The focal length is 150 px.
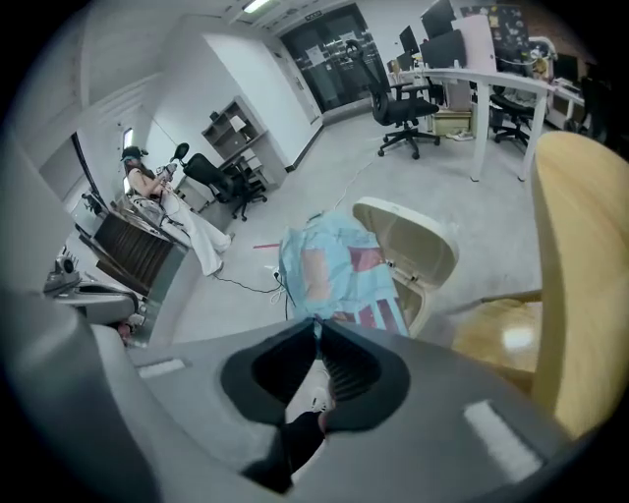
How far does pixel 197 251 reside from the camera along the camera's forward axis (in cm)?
133.6

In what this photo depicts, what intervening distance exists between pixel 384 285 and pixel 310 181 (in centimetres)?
175.5

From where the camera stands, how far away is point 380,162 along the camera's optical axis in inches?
51.45

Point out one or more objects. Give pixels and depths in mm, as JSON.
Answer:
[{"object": "wrapper", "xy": [333, 278], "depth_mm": 124}, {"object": "bin", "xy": [413, 247], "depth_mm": 207}]

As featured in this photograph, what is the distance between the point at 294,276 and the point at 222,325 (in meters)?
1.354

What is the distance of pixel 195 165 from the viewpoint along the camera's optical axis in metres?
1.239

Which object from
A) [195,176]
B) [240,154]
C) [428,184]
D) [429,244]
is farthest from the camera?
[240,154]

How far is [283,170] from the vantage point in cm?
203.7

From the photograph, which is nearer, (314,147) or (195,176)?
(195,176)

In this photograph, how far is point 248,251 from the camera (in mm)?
1421

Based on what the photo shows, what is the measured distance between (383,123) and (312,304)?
1670mm

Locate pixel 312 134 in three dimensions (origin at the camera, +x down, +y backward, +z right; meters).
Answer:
(-2.318, -2.612, -0.134)

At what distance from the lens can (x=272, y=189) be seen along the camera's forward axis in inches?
80.80

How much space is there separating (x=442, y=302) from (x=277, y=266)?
106.4 cm

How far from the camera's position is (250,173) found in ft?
6.082

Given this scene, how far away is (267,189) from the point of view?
2.147 meters

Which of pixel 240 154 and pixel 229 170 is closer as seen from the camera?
pixel 240 154

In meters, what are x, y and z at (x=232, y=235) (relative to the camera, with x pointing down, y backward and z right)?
(-0.154, -1.778, -1.126)
